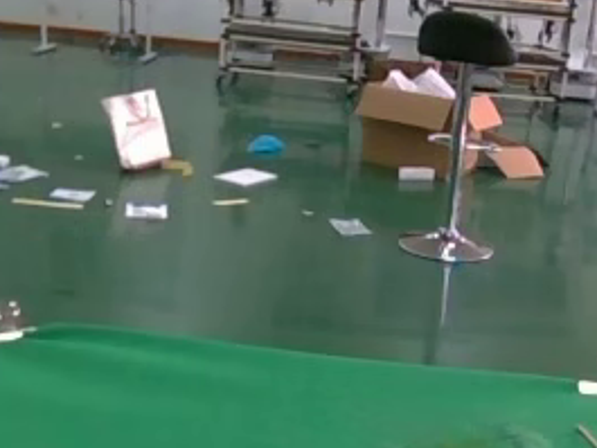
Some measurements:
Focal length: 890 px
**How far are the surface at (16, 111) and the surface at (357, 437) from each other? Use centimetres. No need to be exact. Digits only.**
429

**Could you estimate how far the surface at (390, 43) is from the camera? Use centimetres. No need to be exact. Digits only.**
559

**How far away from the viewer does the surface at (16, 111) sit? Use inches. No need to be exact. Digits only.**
182

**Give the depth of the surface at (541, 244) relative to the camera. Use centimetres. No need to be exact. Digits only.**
336

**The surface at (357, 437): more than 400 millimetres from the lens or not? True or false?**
true

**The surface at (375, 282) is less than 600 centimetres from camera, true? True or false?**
true

